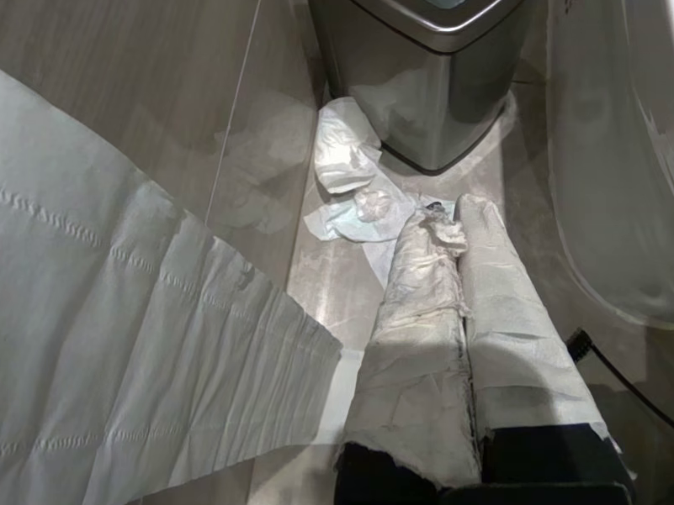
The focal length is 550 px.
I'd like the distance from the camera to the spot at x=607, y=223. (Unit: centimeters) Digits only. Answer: 66.0
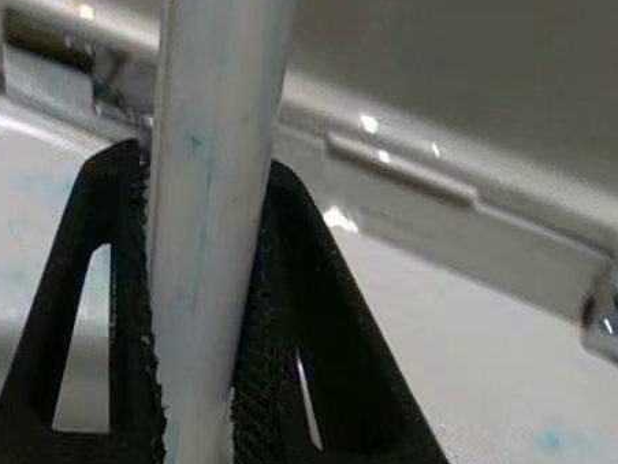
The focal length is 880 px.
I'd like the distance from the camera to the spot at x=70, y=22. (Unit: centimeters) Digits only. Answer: 23.1
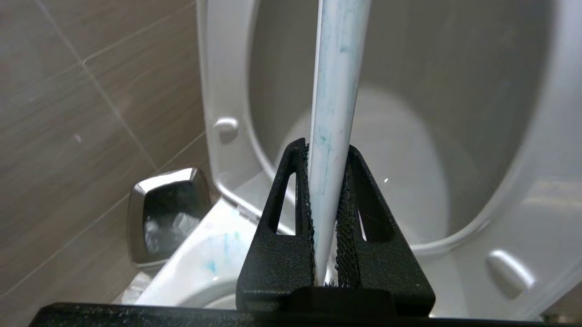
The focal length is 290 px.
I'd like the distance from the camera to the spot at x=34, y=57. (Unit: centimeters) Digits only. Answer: 44.8
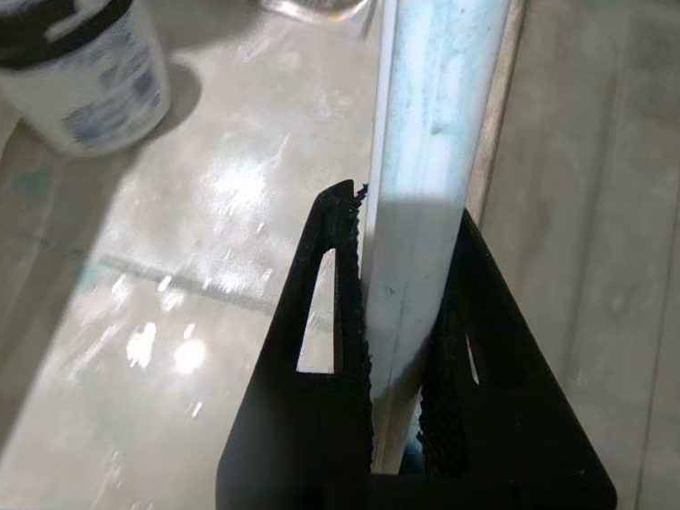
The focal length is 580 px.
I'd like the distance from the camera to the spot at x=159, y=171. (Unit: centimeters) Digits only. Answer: 43.0
